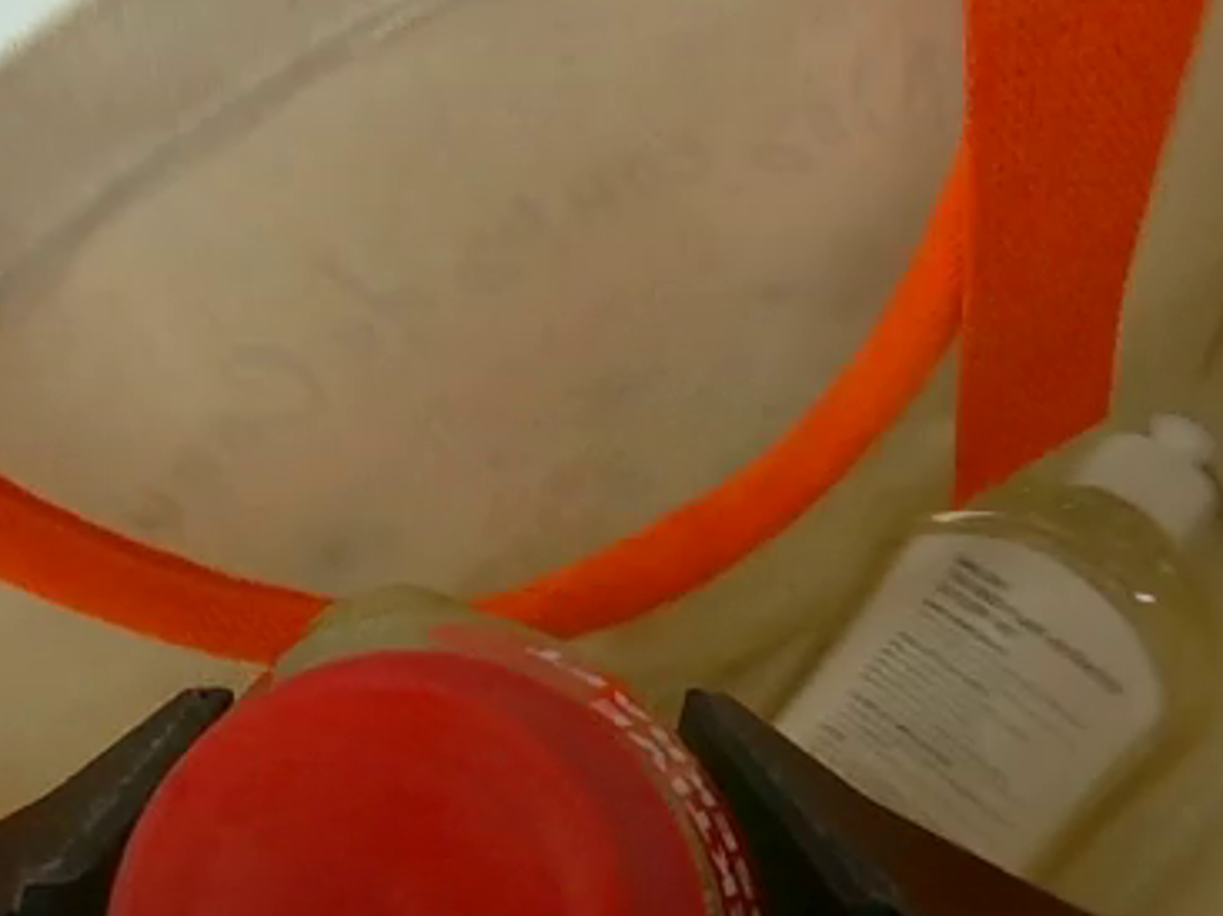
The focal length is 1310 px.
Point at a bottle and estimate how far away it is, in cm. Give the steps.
Position in the image: (1024, 656)
Edge pixels: (920, 528), (1195, 729)
Apparent span = √((1195 - 920)² + (729 - 528)²) = 341 px
True span ≈ 7.6 cm
Depth = focal length · true span / apparent span = 1310 · 7.6 / 341 = 29.2 cm
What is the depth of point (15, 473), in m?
0.20
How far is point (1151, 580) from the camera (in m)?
0.30
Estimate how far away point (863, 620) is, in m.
0.32
